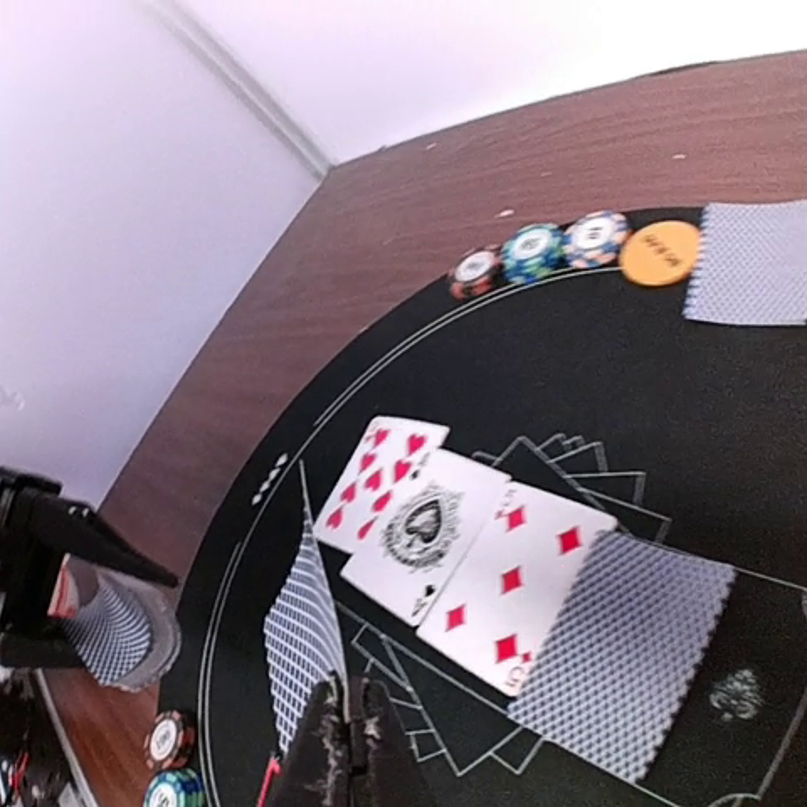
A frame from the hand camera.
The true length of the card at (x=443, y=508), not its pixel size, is 8.6cm.
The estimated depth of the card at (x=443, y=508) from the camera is 28.0cm.
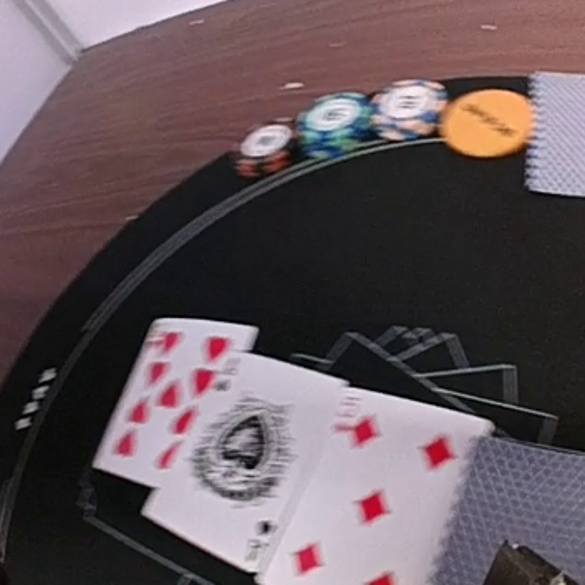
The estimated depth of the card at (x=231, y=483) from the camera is 22.0cm.
